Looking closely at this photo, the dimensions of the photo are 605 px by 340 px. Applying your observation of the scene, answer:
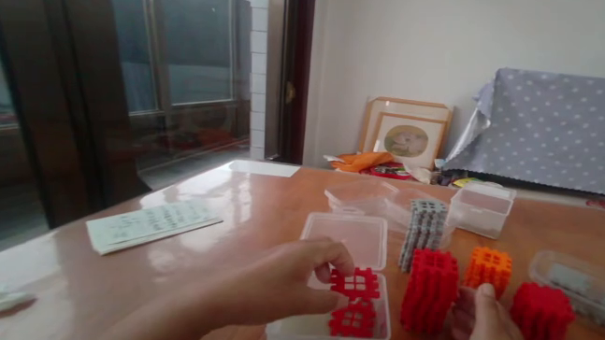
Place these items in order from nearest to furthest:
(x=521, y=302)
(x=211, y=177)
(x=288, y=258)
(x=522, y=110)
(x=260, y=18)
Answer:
1. (x=288, y=258)
2. (x=521, y=302)
3. (x=211, y=177)
4. (x=522, y=110)
5. (x=260, y=18)

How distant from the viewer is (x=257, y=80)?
169.0cm

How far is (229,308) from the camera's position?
0.280m

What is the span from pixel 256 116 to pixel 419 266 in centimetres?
159.9

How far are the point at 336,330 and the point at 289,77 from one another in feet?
4.679

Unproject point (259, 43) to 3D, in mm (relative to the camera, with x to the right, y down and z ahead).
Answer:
(-212, -841, 1522)

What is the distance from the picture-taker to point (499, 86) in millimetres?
1119

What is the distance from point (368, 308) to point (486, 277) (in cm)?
17.6

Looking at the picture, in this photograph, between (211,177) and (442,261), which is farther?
(211,177)

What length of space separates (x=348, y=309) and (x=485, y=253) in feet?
0.723

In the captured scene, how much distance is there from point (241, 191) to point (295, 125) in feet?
2.957

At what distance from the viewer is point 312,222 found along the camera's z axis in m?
0.484

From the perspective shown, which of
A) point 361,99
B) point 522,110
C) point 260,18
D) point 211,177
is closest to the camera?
point 211,177

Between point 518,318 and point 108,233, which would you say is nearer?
point 518,318

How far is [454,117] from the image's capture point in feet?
4.958

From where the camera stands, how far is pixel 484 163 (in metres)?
1.327

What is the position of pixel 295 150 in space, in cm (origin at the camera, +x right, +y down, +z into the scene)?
(-3.5, -15.4, 176.5)

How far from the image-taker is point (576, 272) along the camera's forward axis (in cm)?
40.6

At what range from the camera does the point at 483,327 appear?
11.28 inches

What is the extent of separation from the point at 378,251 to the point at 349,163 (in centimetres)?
121.6

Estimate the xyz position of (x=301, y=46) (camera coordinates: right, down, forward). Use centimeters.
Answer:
(-1.4, -80.1, 143.2)

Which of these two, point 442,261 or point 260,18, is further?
point 260,18

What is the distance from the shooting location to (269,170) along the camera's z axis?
0.965 metres
